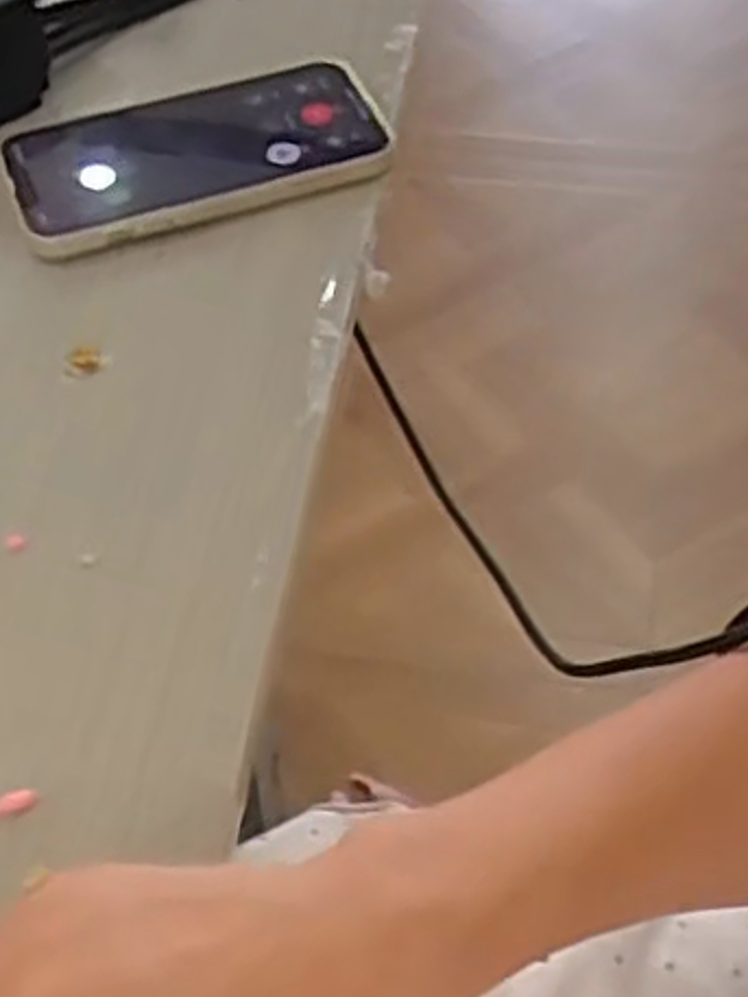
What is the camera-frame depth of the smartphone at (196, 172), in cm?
53.0
